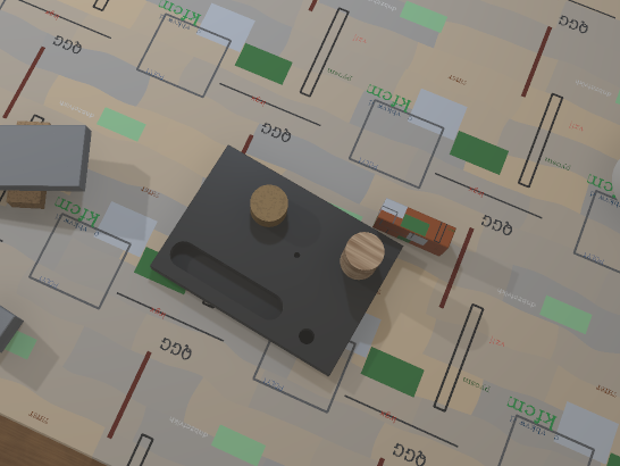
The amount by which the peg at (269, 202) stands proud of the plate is 2.5 cm.
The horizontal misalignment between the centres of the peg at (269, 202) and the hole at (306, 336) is 13.4 cm.
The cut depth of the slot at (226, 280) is 1.4 cm.
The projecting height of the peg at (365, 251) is 5.3 cm.
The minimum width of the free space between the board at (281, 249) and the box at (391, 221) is 0.5 cm.
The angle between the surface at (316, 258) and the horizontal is 0°.
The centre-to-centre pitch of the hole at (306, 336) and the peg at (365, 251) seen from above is 9.2 cm.
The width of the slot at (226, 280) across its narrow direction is 2.7 cm.
